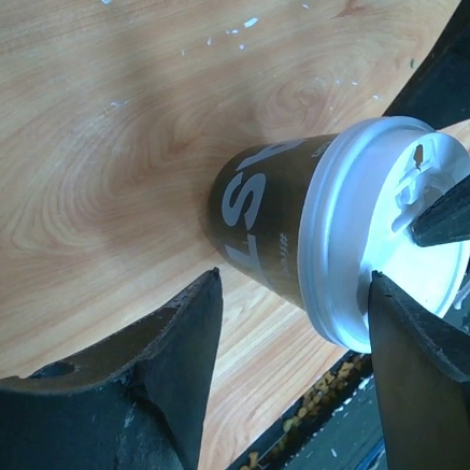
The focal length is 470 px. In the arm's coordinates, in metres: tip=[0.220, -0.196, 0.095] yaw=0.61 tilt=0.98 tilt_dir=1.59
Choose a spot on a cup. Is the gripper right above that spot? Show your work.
Cup: pixel (317, 199)
Where the gripper would land: (294, 280)
Offset right in the picture ≈ 0.003 m
Offset up in the picture ≈ 0.026 m
Picture right, in the arm's axes = (cos(yaw), sin(yaw)) = (cos(0.61), sin(0.61)) = (0.820, 0.573)
Picture up, in the arm's axes = (-sin(yaw), cos(yaw)) = (-0.573, 0.820)
Move = offset right × picture right + offset up × picture up = 0.003 × (0.820, 0.573) + 0.026 × (-0.573, 0.820) = (-0.012, 0.023) m
New position = tip + move = (0.220, -0.196) + (-0.012, 0.023) = (0.208, -0.173) m
Distance to move = √((-0.012)² + 0.023²) = 0.026 m
Lined up (within 0.02 m)? 0.026 ≥ 0.02, so no
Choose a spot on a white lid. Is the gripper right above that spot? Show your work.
White lid: pixel (371, 191)
Where the gripper would land: (294, 280)
Offset right in the picture ≈ 0.014 m
Offset up in the picture ≈ 0.029 m
Picture right, in the arm's axes = (cos(yaw), sin(yaw)) = (cos(0.61), sin(0.61)) = (0.820, 0.573)
Picture up, in the arm's axes = (-sin(yaw), cos(yaw)) = (-0.573, 0.820)
Move = offset right × picture right + offset up × picture up = 0.014 × (0.820, 0.573) + 0.029 × (-0.573, 0.820) = (-0.005, 0.032) m
New position = tip + move = (0.220, -0.196) + (-0.005, 0.032) = (0.215, -0.164) m
Distance to move = √((-0.005)² + 0.032²) = 0.032 m
Lined up (within 0.02 m)? 0.032 ≥ 0.02, so no
